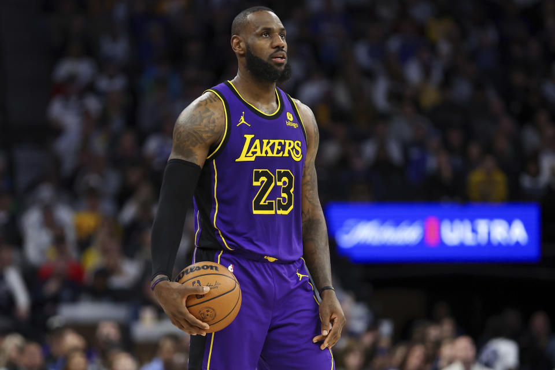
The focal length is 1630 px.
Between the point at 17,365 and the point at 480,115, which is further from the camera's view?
the point at 480,115

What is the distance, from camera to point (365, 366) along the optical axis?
56.9 ft

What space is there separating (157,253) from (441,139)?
62.3 ft

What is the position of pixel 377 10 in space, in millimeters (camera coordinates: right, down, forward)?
(1791, -3130, 29359)

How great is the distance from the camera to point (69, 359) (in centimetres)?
1401

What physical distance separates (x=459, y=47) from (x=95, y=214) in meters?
9.45

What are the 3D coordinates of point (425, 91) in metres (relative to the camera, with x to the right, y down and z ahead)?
(2.47, -1.56, 27.37)

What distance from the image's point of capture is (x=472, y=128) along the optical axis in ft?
85.7

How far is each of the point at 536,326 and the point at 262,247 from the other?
16.0 meters

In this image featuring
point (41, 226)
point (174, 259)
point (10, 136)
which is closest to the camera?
point (174, 259)

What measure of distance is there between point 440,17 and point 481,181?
703 cm

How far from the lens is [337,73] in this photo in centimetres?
2673

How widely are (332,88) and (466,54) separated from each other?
3659mm

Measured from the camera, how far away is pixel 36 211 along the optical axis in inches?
843

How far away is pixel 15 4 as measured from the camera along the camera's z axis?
28812 millimetres

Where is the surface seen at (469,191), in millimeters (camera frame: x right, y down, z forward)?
(2786, 88, 23766)

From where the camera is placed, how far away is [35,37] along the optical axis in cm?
2842

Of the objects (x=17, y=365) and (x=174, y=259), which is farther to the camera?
(x=17, y=365)

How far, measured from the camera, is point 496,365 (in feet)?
59.9

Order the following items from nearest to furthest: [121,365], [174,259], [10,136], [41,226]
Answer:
[174,259] < [121,365] < [41,226] < [10,136]

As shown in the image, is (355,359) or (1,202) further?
(1,202)

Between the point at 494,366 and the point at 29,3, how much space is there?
44.6 feet

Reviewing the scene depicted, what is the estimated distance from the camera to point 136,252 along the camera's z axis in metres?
20.4
